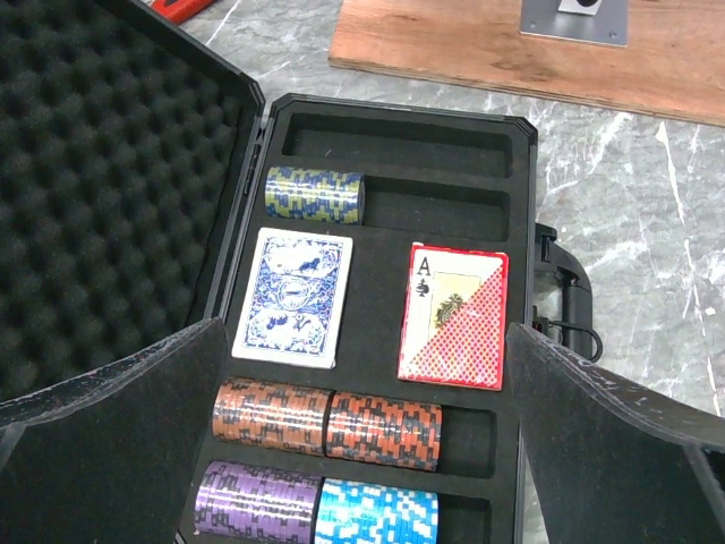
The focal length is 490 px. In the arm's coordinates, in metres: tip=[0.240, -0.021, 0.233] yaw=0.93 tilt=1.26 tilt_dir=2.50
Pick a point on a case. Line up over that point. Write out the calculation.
Case: at (101, 142)
Spot straight below the gripper: (372, 399)
Gap right in the picture: about -0.177 m
Gap up in the picture: about 0.152 m
Picture right, in the arm's axes = (cos(yaw), sin(yaw)) = (cos(0.93), sin(0.93)) = (0.598, 0.802)
Picture up, in the arm's axes = (-sin(yaw), cos(yaw)) = (-0.802, 0.598)
Move = gap right * picture right + gap up * picture up = -0.177 * (0.598, 0.802) + 0.152 * (-0.802, 0.598) = (-0.228, -0.051) m
New position = tip + move = (0.240, -0.021) + (-0.228, -0.051) = (0.012, -0.072) m
Distance to move = sqrt((-0.228)^2 + (-0.051)^2) = 0.234 m
Lined up before moving (within 0.02 m)? 0.234 >= 0.02, so no
